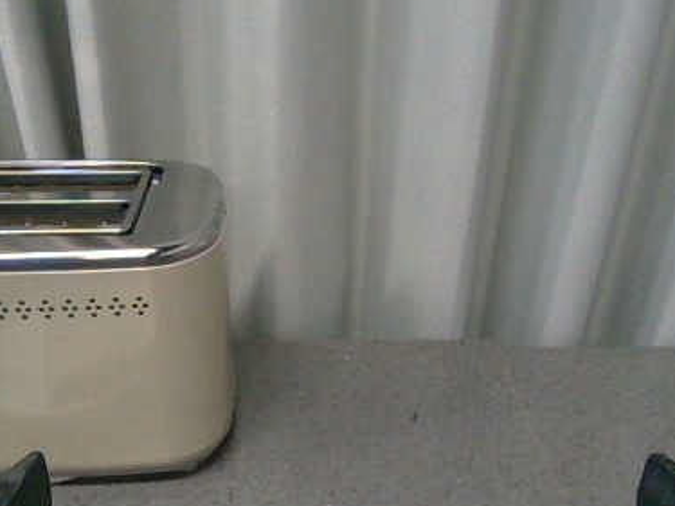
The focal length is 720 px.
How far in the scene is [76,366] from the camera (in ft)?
1.363

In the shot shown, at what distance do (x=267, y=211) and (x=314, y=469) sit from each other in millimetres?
223

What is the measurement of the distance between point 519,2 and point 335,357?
12.39 inches

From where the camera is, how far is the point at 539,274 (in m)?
0.669

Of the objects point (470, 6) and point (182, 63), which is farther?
point (182, 63)

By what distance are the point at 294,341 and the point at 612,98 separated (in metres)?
0.324

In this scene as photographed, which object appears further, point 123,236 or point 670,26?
point 670,26

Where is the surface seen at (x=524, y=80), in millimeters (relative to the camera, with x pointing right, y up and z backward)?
(149, 138, -605)

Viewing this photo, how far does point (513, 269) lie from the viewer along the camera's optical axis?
681mm

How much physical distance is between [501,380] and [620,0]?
30.0 cm

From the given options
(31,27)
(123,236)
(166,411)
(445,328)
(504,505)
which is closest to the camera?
(123,236)

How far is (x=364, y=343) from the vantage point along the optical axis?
65.2 centimetres

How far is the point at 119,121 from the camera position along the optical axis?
58.0cm

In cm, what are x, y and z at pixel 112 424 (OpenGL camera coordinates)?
(-14.4, -10.9, -44.0)

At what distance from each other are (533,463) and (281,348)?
23.6 cm

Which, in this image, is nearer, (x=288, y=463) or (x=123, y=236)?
(x=123, y=236)

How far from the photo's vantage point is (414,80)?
582 millimetres

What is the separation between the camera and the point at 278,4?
1.740 feet

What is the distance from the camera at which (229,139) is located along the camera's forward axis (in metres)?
0.609

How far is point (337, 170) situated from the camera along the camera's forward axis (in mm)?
626

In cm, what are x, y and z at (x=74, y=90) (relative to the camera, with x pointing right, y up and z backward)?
(-21.5, 13.3, -58.0)

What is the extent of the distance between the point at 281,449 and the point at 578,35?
0.386 m

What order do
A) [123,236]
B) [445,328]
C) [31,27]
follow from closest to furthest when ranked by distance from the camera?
1. [123,236]
2. [31,27]
3. [445,328]
